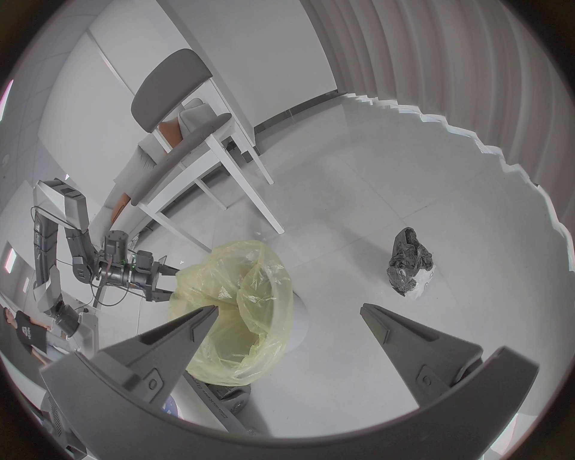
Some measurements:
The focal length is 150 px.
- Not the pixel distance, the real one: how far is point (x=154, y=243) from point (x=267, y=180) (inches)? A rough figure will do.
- 53 in
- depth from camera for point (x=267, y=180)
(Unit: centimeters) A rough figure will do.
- 84 cm
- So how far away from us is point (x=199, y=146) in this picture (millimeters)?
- 331 mm
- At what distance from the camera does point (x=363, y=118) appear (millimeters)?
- 913 mm
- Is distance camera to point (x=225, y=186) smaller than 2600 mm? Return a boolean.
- True
